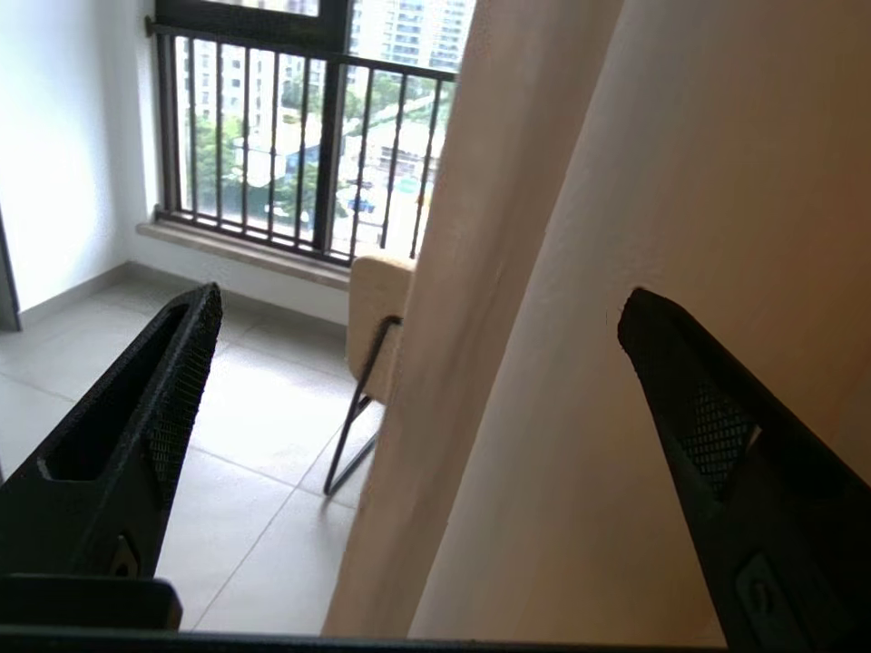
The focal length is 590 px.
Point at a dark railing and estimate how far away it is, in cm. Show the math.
Position in the image: (320, 193)
Opposite edges: (269, 246), (304, 47)
Apparent size = √((304 - 269)² + (246 - 47)²) = 202 px
Real size ≈ 81.9 cm
Distance from the camera = focal length × real size / apparent size = 590 × 81.9 / 202 = 239.2 cm
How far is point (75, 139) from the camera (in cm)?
231.9
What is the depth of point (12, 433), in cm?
182.9
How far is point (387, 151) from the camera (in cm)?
223.5
